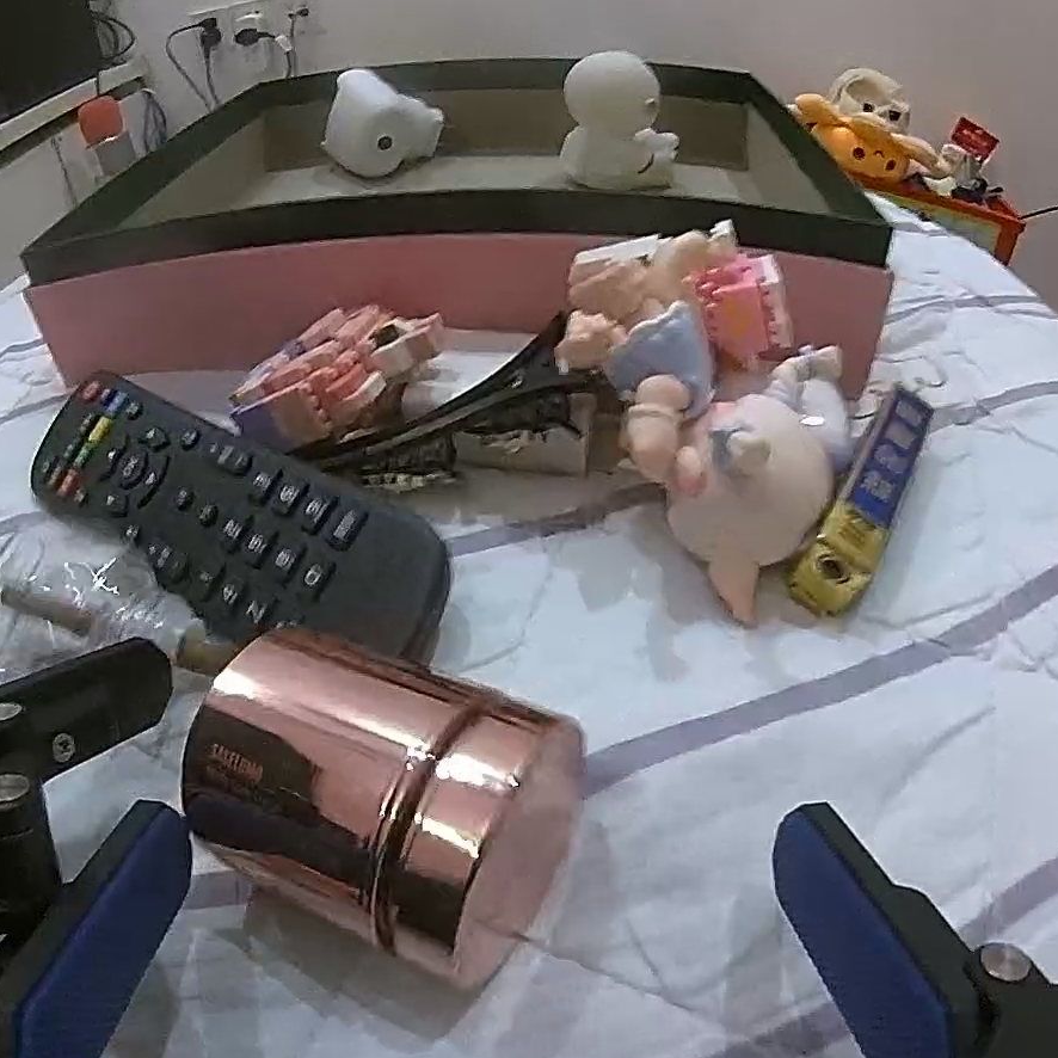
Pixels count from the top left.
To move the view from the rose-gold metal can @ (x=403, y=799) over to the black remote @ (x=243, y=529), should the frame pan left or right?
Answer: Left.
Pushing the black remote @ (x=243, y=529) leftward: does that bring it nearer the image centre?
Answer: No.
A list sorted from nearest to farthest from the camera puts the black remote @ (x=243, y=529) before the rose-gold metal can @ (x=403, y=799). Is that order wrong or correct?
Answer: Wrong.
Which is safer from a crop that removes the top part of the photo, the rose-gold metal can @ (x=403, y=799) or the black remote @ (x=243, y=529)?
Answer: The rose-gold metal can.
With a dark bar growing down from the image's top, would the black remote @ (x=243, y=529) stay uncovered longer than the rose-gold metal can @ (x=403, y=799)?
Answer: No.
